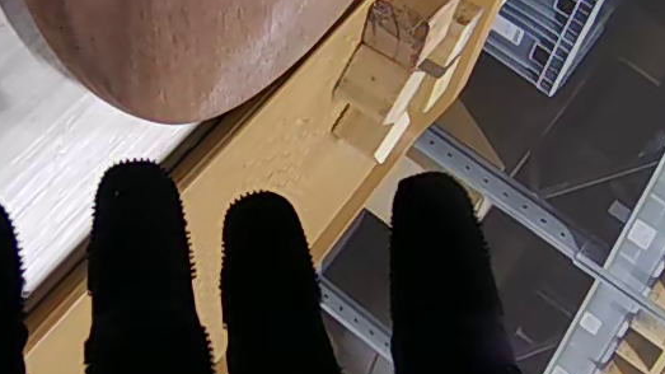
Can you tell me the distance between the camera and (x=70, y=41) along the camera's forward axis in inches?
5.18

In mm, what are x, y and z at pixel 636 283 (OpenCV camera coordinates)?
(279, 92, 735)

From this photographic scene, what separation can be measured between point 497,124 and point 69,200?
2.075 feet

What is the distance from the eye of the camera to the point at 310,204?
1.460 feet

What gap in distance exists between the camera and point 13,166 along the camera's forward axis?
0.531ft

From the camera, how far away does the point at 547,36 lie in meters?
0.815

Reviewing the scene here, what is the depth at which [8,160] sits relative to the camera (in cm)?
15.9

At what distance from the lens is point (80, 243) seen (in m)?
0.210

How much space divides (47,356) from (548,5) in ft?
2.378

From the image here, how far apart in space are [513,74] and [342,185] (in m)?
0.378

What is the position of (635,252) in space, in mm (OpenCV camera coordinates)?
(282, 64, 746)

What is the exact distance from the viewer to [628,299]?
0.729 metres

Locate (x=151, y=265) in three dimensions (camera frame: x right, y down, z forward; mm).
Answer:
(-27, 12, 100)

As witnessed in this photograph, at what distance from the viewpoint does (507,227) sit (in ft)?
2.423

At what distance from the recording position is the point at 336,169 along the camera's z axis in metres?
0.445

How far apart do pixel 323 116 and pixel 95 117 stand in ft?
0.582

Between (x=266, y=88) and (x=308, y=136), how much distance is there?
0.105 m

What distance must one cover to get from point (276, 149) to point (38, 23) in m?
0.196
